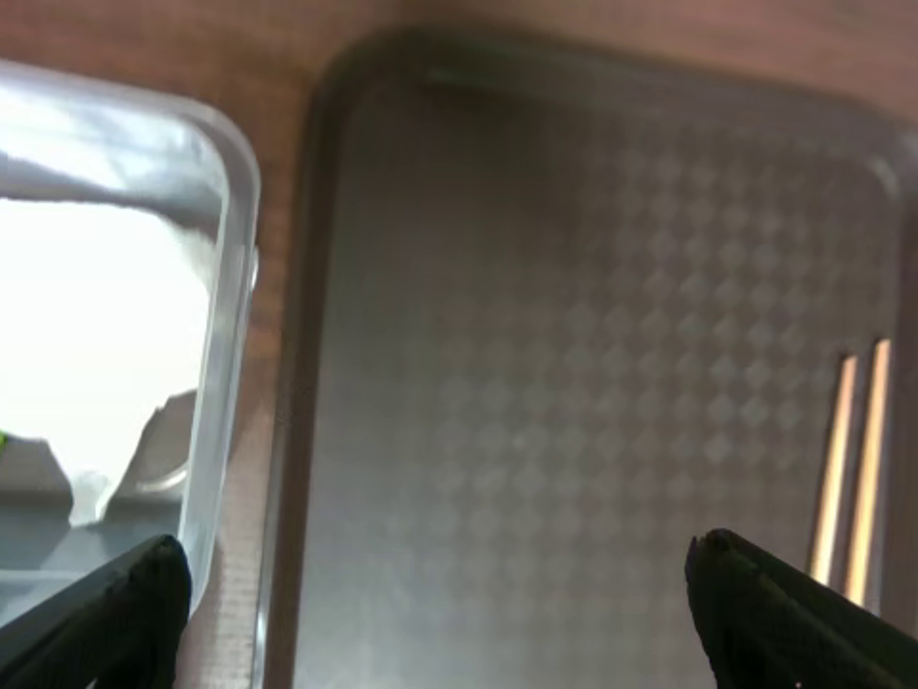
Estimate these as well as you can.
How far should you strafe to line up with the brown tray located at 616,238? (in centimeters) right 7.7
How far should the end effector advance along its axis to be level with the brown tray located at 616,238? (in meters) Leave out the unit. 0.193
